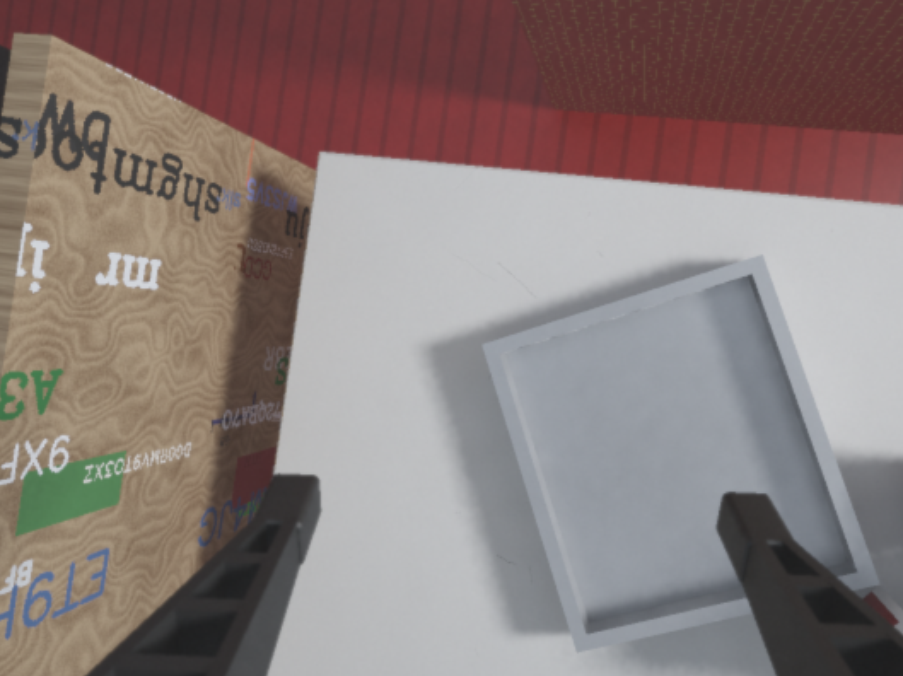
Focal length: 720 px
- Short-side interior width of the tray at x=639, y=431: 0.133 meters
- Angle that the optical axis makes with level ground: 75 degrees
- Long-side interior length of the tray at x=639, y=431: 0.148 meters
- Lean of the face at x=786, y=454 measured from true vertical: 90 degrees
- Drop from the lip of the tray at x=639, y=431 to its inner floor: 0.016 meters
